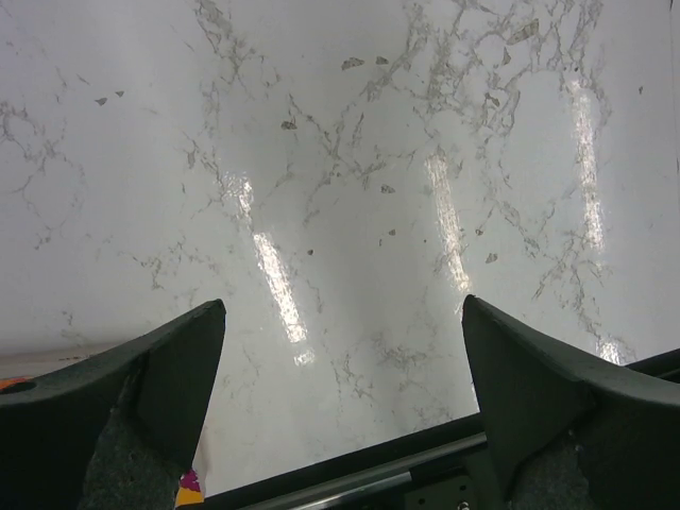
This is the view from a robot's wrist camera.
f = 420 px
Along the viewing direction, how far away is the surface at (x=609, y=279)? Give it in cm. 35.6 centimetres
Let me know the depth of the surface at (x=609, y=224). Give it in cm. 34.3 centimetres
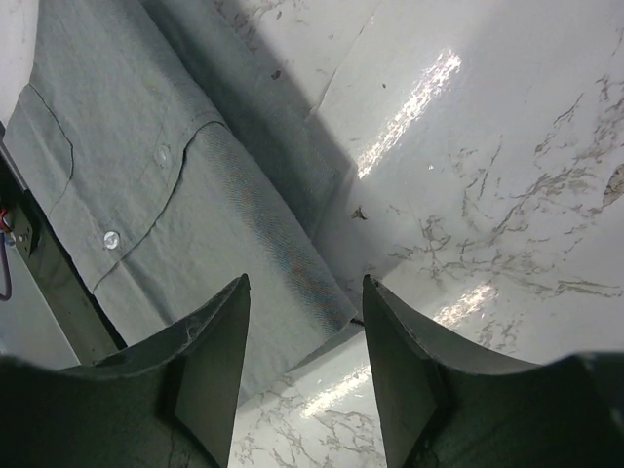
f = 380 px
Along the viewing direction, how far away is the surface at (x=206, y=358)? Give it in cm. 8.7 centimetres
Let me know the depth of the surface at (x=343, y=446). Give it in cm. 23.6 centimetres
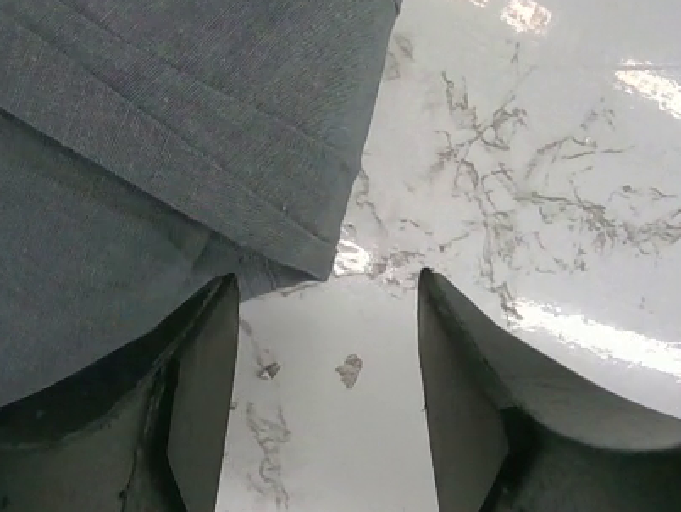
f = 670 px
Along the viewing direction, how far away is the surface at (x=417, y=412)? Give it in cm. 21.7 centimetres
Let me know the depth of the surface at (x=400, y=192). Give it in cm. 18.8 centimetres
